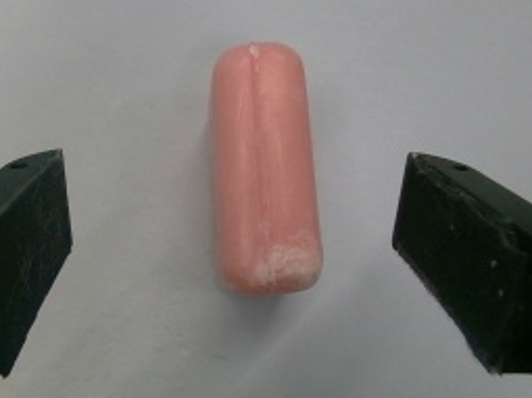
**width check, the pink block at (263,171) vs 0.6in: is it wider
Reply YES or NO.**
YES

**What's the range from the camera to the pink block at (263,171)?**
13.0cm, roughly.

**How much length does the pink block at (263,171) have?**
Roughly 7.6cm.

